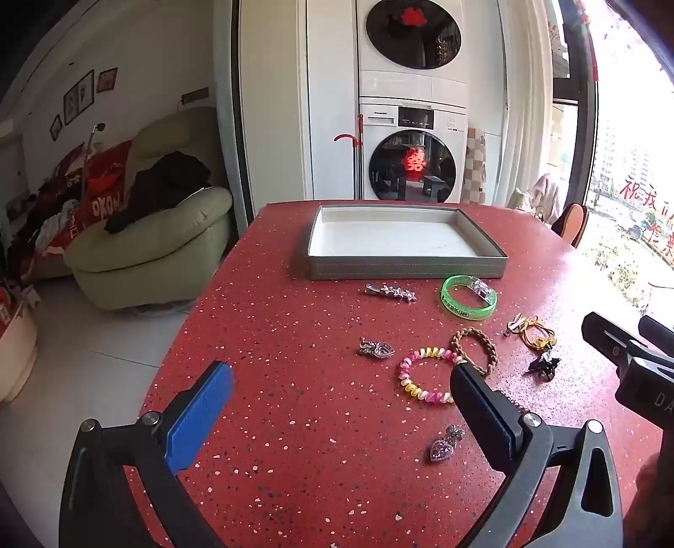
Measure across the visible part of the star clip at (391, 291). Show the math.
True size ≈ 6.2 cm
Edge pixels: (365, 286), (415, 297)
Size in pixels = √((415 - 365)² + (297 - 286)²) = 51 px
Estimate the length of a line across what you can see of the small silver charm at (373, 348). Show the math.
True size ≈ 3.4 cm
Edge pixels: (359, 345), (394, 353)
Size in pixels = √((394 - 359)² + (353 - 345)²) = 36 px
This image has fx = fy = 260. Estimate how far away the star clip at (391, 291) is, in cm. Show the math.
Depth = focal length × true size / size in pixels = 260 × 6.2 / 51 = 31.6 cm
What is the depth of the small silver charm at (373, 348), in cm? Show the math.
Depth = focal length × true size / size in pixels = 260 × 3.4 / 36 = 24.6 cm
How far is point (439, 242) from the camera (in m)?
0.42
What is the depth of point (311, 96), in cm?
106.6
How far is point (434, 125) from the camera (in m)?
1.10
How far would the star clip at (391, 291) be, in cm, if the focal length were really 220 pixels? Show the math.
Depth = focal length × true size / size in pixels = 220 × 6.2 / 51 = 26.7 cm
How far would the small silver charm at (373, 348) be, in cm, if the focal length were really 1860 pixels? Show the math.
Depth = focal length × true size / size in pixels = 1860 × 3.4 / 36 = 175.7 cm
